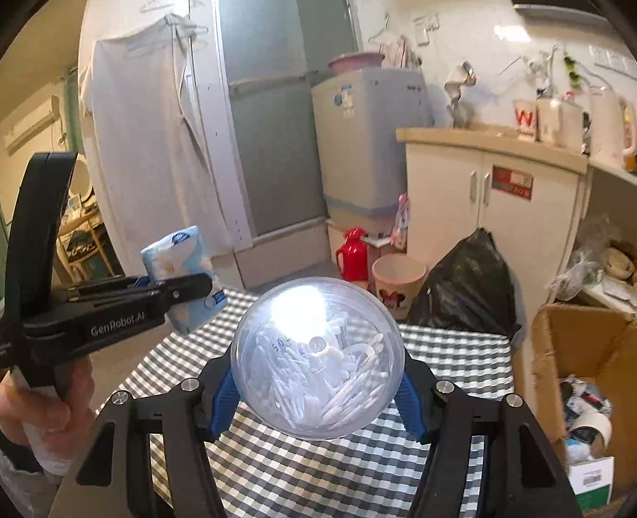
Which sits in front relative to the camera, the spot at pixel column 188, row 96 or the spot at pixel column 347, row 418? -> the spot at pixel column 347, row 418
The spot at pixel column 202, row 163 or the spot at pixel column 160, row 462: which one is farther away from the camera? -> the spot at pixel column 202, row 163
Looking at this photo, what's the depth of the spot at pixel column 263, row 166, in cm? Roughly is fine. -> roughly 128 centimetres
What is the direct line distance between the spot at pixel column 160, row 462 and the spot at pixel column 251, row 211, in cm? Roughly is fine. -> roughly 126 centimetres
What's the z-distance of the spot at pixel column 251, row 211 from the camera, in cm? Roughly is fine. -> roughly 134 centimetres
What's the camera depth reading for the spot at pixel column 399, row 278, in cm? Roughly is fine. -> roughly 110 centimetres
